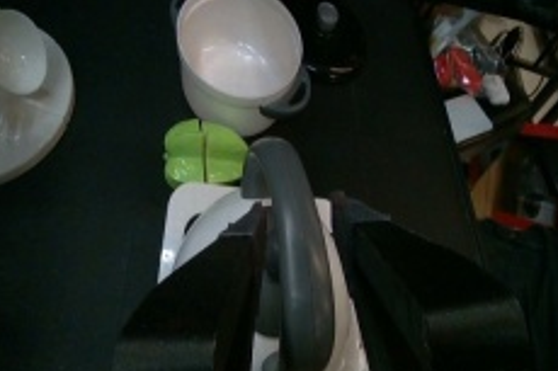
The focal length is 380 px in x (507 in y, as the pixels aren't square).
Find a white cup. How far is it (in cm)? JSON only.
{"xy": [234, 49], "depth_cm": 42.8}
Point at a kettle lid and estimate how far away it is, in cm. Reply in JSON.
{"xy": [333, 23], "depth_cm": 46.2}
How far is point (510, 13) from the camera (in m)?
0.63
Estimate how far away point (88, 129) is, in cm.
34.6
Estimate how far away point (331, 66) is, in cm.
44.9
